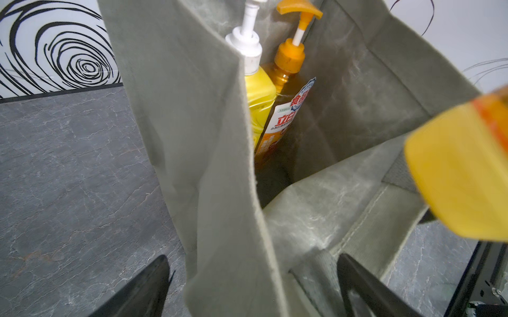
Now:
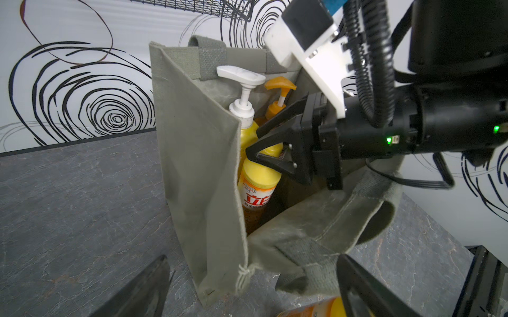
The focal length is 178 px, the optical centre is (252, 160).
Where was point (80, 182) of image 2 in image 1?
[48, 144]
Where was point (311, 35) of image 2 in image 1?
moved
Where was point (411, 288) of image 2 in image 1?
[418, 263]
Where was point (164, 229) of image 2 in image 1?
[152, 201]
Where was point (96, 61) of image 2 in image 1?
out of view
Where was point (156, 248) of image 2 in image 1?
[143, 221]
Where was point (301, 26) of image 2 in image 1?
moved
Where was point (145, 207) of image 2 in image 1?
[129, 175]
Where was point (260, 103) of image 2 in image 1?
[269, 42]
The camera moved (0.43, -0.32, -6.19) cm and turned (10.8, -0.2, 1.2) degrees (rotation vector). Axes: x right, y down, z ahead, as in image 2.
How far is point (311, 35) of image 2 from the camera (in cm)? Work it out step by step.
In image 1: it moved, so can't triangulate
Depth ≈ 12.4 cm
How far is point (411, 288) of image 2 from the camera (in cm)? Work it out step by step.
In image 1: (418, 263)
Lens distortion: small, but non-square pixels can throw off triangulation
Depth ≈ 38.9 cm
